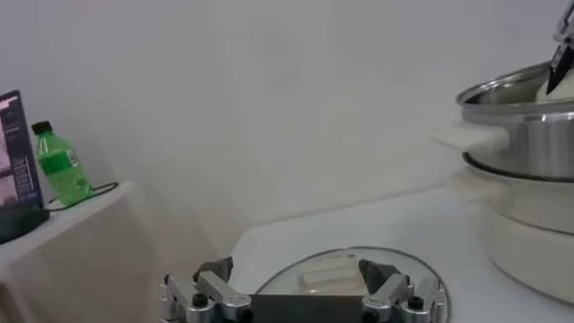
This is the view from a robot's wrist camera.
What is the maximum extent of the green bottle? Approx. 7 inches.
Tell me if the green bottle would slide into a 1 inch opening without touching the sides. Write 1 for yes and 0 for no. 0
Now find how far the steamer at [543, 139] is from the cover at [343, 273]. Approx. 10 inches.
